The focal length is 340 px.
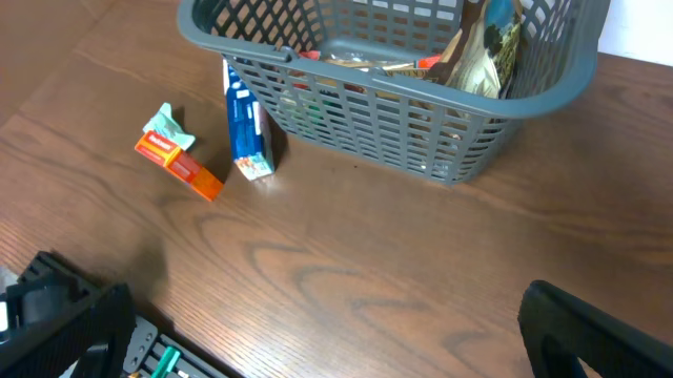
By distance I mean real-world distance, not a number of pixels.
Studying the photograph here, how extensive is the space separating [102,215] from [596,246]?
32.30 inches

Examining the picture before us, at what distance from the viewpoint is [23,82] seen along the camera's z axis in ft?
2.572

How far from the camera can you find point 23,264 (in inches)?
24.52

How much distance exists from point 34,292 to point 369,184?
18.90 inches

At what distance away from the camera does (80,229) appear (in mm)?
632

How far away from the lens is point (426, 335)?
1.539 feet

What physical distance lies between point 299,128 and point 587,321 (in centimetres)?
51.7

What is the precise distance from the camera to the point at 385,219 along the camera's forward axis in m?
0.543

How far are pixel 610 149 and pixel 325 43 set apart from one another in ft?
1.695

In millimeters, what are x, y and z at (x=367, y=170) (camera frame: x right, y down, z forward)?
(58, -29, 581)

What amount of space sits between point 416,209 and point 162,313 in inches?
17.32

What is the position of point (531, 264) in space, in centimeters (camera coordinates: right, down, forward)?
(28.2, 10.9, 48.2)

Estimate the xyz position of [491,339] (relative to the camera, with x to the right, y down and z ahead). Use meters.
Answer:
(0.212, 0.204, 0.454)

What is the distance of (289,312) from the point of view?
51.2 cm

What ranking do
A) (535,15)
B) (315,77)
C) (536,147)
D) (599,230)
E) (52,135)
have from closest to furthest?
(315,77), (535,15), (599,230), (536,147), (52,135)

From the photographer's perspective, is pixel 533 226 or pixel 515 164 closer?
pixel 533 226

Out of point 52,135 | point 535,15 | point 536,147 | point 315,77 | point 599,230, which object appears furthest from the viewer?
point 52,135

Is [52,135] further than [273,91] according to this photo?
Yes

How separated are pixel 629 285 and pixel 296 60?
516 mm

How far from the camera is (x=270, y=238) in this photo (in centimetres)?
56.2

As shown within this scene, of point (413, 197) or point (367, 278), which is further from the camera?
point (413, 197)

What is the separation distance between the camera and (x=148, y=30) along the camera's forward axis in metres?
0.824

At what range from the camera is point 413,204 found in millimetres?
546
